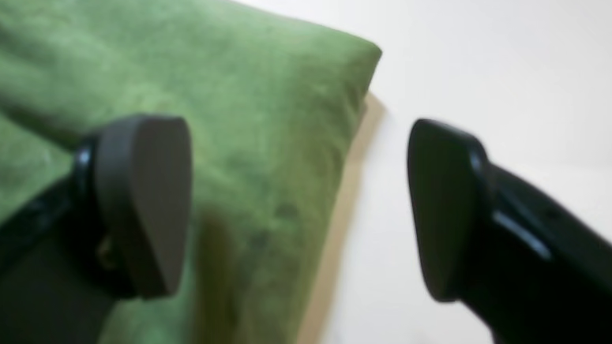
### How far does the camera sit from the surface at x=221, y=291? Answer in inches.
Its depth is about 5.9 inches.

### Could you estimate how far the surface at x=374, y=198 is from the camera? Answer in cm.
About 20.5 centimeters from the camera.

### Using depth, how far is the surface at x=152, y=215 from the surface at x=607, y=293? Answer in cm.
My estimate is 7.3 centimeters.

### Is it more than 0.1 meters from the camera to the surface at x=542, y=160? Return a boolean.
true

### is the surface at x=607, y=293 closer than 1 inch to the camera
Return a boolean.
false

